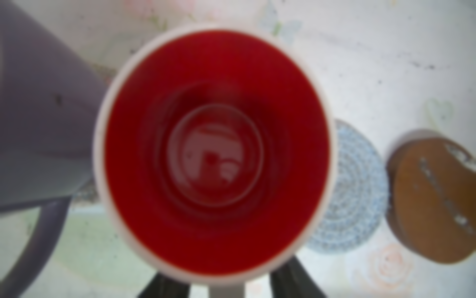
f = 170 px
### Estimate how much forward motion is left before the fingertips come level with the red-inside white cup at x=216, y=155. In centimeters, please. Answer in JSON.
{"estimate_cm": 5.5}

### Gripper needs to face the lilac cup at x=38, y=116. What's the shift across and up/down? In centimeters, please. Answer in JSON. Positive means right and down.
{"right_cm": -6.4, "down_cm": -7.0}

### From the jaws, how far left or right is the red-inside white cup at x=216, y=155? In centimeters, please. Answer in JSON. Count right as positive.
{"right_cm": -1.1}

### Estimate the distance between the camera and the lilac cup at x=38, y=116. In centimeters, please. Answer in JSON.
{"estimate_cm": 5.5}

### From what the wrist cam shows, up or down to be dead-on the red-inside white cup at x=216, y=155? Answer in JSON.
{"estimate": "up"}

